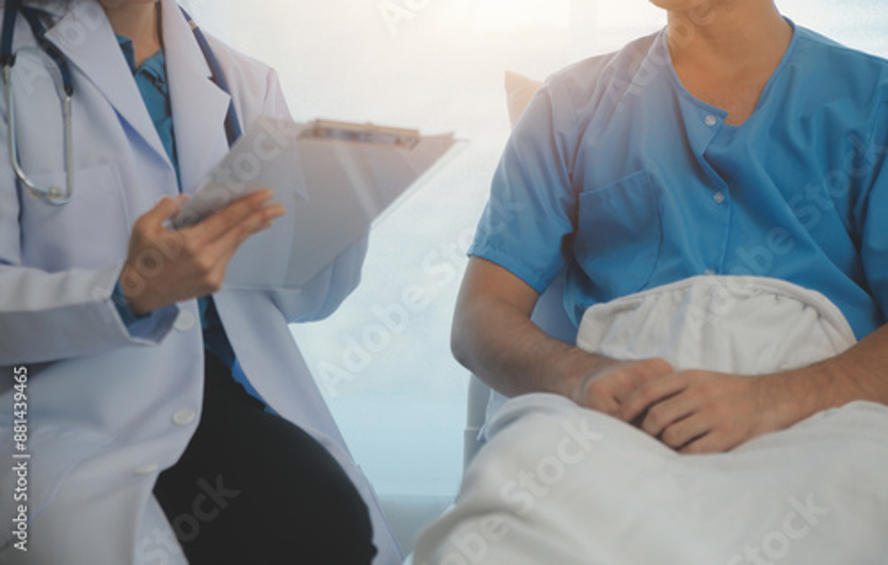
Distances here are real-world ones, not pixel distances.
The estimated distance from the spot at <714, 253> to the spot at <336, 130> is 0.56 metres.
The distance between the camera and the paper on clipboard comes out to 1.27 metres.
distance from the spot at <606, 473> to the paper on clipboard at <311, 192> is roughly 0.40 metres
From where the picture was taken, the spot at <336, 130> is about 1.18 metres away.
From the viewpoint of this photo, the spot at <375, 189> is 1.28 metres away.
